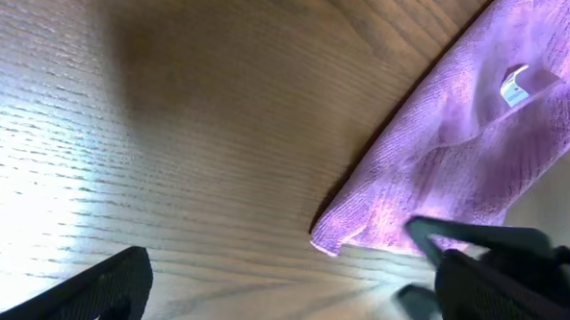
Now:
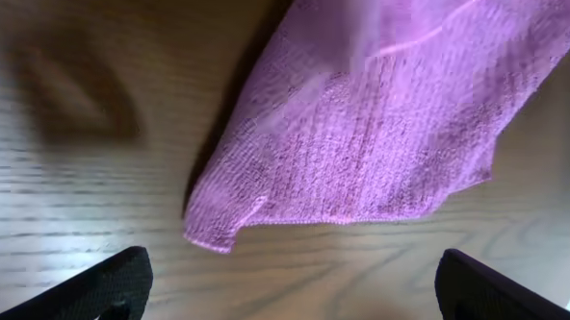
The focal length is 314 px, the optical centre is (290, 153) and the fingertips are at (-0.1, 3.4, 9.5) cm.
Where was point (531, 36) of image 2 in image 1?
[537, 142]
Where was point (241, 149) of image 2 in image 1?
[359, 196]
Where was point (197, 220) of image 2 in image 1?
[322, 234]
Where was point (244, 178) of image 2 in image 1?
[357, 213]
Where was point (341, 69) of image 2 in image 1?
[414, 155]
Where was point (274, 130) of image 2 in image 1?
[374, 186]
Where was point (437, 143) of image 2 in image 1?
[464, 206]
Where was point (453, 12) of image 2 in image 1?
[486, 125]
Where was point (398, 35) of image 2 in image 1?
[448, 135]
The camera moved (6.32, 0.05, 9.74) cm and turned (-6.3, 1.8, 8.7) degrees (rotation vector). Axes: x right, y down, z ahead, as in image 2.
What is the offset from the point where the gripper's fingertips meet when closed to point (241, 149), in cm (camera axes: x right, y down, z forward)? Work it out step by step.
Match in image 1: (359, 196)
Lens distortion: small
With the camera's turn undone = (359, 196) rotated by (6.3, -1.8, -8.7) degrees = (351, 151)
Parallax in x = 351 - 241 = 110 px
Pixels from centre = 351 - 290 = 61 px
Depth = (focal length × move right - pixels from centre × move ahead) / parallax = (314 × 6.32 - 61 × 9.74) / 110 = (1984.48 - 594.14) / 110 = 1390.34 / 110 = 12.6 cm
Right of the camera = (x - centre x) × depth / focal length = (241 - 290) × 12.6 / 314 = -2.0 cm
Down from the camera = (y - centre y) × depth / focal length = (149 - 153) × 12.6 / 314 = -0.2 cm
Offset = (right, down, depth) - fingertips = (-2.0, -0.2, 12.6) - (-0.1, 3.4, 9.5) = (-1.9, -3.6, 3.1) cm
If I closed now, would that point be between the fingertips? no
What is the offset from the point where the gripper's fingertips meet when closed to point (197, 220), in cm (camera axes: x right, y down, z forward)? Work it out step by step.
Match in image 1: (322, 234)
Lens distortion: small
With the camera's turn undone = (322, 234) rotated by (6.3, -1.8, -8.7) degrees = (321, 193)
Parallax in x = 321 - 197 = 124 px
Pixels from centre = 321 - 290 = 31 px
Depth = (focal length × move right - pixels from centre × move ahead) / parallax = (314 × 6.32 - 31 × 9.74) / 124 = (1984.48 - 301.94) / 124 = 1682.54 / 124 = 13.6 cm
Right of the camera = (x - centre x) × depth / focal length = (197 - 290) × 13.6 / 314 = -4.0 cm
Down from the camera = (y - centre y) × depth / focal length = (220 - 153) × 13.6 / 314 = 2.9 cm
Offset = (right, down, depth) - fingertips = (-4.0, 2.9, 13.6) - (-0.1, 3.4, 9.5) = (-3.9, -0.5, 4.1) cm
If I closed now, would that point be between the fingertips? no
